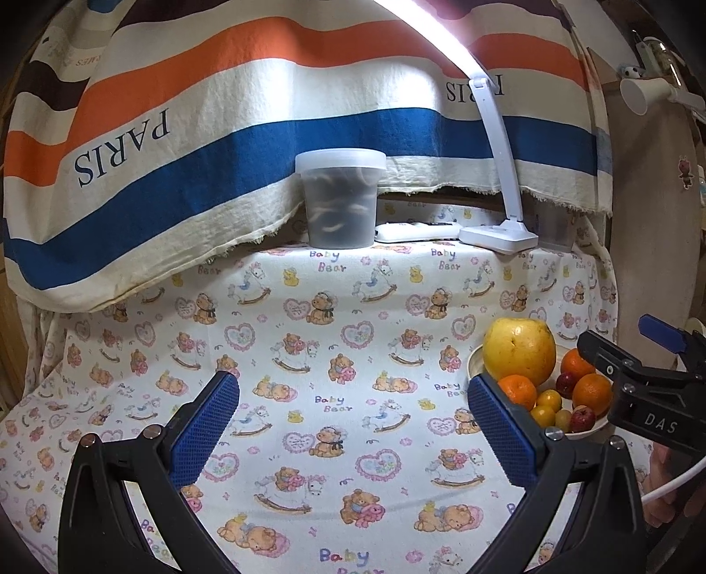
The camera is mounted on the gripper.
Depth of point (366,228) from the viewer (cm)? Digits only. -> 29.4
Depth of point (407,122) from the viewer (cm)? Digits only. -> 27.5
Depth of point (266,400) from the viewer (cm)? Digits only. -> 26.2
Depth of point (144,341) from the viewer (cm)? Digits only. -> 26.3
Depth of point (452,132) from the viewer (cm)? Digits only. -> 34.2
